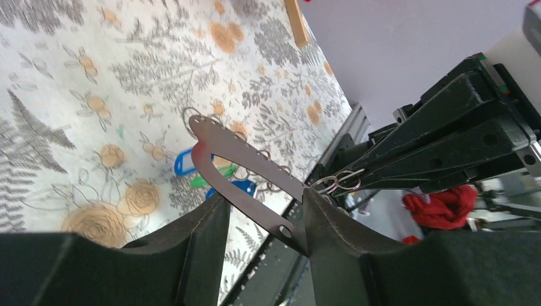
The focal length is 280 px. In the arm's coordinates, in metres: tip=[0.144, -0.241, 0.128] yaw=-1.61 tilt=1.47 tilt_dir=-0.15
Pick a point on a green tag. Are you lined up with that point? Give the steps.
Green tag: at (228, 169)
Where the gripper would land if it went straight down: (156, 230)
Gap right in the picture ≈ 0.064 m
Gap up in the picture ≈ 0.082 m
Picture right, in the arm's axes = (cos(yaw), sin(yaw)) = (cos(-1.61), sin(-1.61)) = (-0.039, -0.999)
Picture up, in the arm's axes = (-sin(yaw), cos(yaw)) = (0.999, -0.039)
Move = gap right × picture right + gap up × picture up = 0.064 × (-0.039, -0.999) + 0.082 × (0.999, -0.039) = (0.079, -0.067) m
Goal = tip + move = (0.144, -0.241) + (0.079, -0.067) = (0.223, -0.308) m
Distance to move = √(0.079² + (-0.067)²) = 0.104 m
Lined up (within 0.02 m)? 0.104 ≥ 0.02, so no
